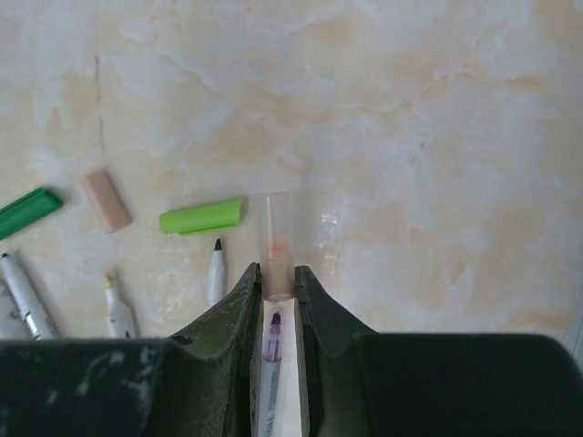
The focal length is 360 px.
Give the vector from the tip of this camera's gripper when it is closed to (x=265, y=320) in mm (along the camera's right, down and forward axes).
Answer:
(-10, 34, 47)

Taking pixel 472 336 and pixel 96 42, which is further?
pixel 96 42

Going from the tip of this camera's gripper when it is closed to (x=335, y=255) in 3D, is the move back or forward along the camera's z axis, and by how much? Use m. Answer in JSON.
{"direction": "forward", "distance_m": 0.044}

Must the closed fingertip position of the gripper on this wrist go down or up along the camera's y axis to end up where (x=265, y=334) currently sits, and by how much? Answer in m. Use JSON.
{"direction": "down", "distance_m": 0.042}

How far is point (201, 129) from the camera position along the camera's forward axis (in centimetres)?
18.2

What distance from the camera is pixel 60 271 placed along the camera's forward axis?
190 mm

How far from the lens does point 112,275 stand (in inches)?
7.52

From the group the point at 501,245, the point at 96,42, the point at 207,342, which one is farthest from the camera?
the point at 501,245

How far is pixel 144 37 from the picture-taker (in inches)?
6.89

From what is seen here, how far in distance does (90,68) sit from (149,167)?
0.06m

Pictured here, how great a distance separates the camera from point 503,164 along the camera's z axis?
189 millimetres

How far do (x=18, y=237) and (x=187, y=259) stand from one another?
8.9 centimetres

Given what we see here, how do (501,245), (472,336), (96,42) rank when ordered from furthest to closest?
(501,245) → (96,42) → (472,336)

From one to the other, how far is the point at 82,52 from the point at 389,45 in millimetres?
153

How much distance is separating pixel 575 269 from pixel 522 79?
0.11 m

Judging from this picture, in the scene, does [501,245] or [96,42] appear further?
[501,245]

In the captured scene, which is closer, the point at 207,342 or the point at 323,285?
the point at 207,342

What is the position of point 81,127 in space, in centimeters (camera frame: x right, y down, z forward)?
(-10.7, -4.8, 18.0)

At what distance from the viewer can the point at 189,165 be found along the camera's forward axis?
0.604 ft

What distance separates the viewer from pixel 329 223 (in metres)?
0.19

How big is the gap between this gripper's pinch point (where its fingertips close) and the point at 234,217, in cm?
4.4

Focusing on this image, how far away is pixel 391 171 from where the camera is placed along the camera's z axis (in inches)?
7.39

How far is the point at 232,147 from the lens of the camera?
0.18m

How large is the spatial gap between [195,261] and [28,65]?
128 millimetres

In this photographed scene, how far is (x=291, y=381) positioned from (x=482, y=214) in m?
0.14

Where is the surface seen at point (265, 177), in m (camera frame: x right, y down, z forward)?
(-0.013, -0.023, 0.186)

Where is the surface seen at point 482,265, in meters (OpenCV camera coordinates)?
(0.106, 0.024, 0.197)
